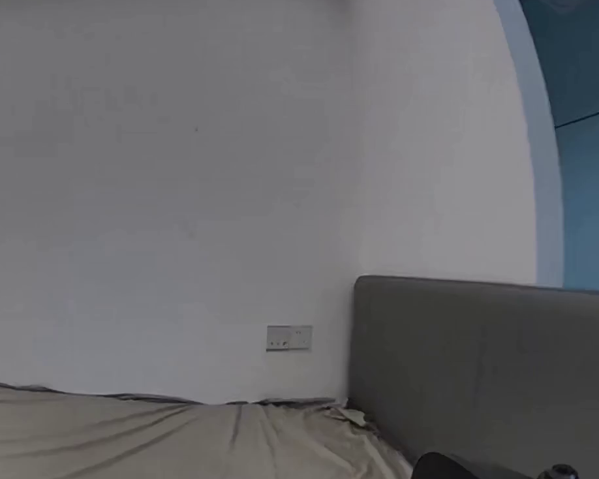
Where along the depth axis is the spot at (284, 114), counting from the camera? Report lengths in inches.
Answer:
Looks like 57.6 in.
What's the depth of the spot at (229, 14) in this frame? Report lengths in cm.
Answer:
Its depth is about 143.4 cm.
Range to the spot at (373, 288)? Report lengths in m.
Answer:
1.291 m.
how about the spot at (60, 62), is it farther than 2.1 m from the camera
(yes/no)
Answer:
no
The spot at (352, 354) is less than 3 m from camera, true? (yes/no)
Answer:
yes
